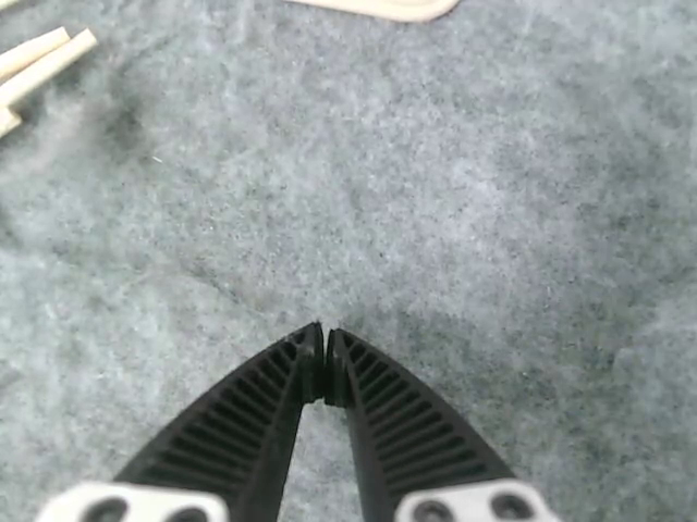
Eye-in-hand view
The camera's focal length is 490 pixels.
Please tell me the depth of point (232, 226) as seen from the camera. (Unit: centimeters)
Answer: Point (232, 226) is at a depth of 14.7 centimeters.
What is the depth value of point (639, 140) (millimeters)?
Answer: Looking through the camera, point (639, 140) is about 148 millimeters away.
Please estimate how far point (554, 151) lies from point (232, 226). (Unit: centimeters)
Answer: Measured in 3D, the distance from point (554, 151) to point (232, 226) is 10.0 centimeters.
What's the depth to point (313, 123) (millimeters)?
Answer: Looking through the camera, point (313, 123) is about 152 millimeters away.
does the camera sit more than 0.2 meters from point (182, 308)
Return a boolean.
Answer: false
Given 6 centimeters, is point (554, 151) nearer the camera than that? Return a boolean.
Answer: false
